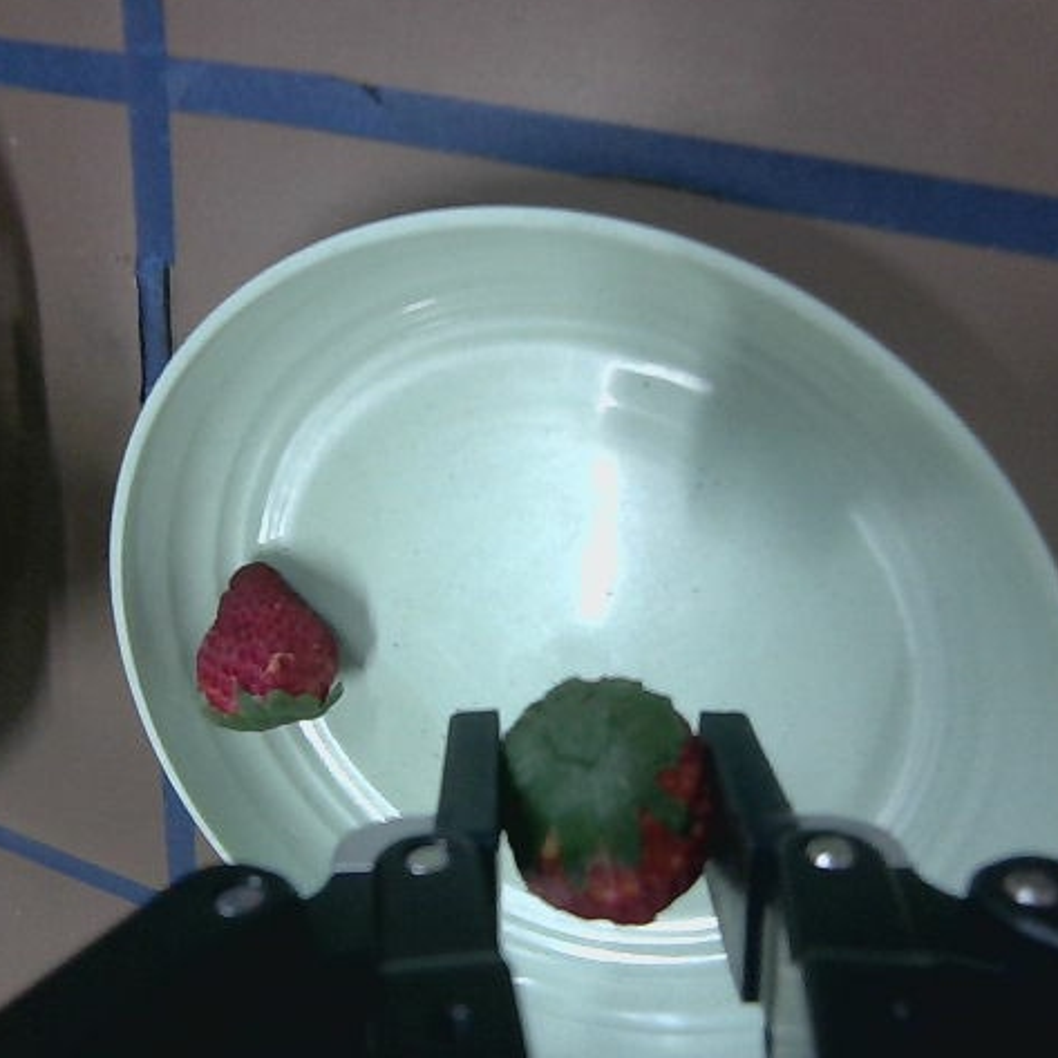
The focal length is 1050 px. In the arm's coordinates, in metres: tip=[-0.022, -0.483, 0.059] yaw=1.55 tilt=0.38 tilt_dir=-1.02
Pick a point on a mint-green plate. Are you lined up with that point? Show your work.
Mint-green plate: pixel (846, 544)
Where the gripper would land: (603, 772)
Offset right in the image ≈ 0.031 m
Offset up in the image ≈ 0.020 m
Image right, in the arm's axes = (cos(yaw), sin(yaw)) = (cos(1.55), sin(1.55)) = (0.021, 1.000)
Image up, in the arm's axes = (-sin(yaw), cos(yaw)) = (-1.000, 0.021)
Move = offset right · image right + offset up · image up = 0.031 · (0.021, 1.000) + 0.020 · (-1.000, 0.021) = (-0.019, 0.031) m
Target = tip + move = (-0.022, -0.483) + (-0.019, 0.031) = (-0.041, -0.452) m
Distance to move = √((-0.019)² + 0.031²) = 0.036 m
Lined up (within 0.02 m)? 0.036 ≥ 0.02, so no
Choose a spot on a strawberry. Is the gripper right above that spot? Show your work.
Strawberry: pixel (605, 795)
Where the gripper would land: (603, 772)
Offset right in the image ≈ 0.008 m
Offset up in the image ≈ 0.017 m, ignoring height (the point only appears below the landing spot because of the viewpoint)
Image right, in the arm's axes = (cos(yaw), sin(yaw)) = (cos(1.55), sin(1.55)) = (0.021, 1.000)
Image up, in the arm's axes = (-sin(yaw), cos(yaw)) = (-1.000, 0.021)
Move = offset right · image right + offset up · image up = 0.008 · (0.021, 1.000) + 0.017 · (-1.000, 0.021) = (-0.017, 0.008) m
Target = tip + move = (-0.022, -0.483) + (-0.017, 0.008) = (-0.039, -0.475) m
Distance to move = √((-0.017)² + 0.008²) = 0.019 m
Lined up (within 0.02 m)? 0.019 < 0.02, so yes
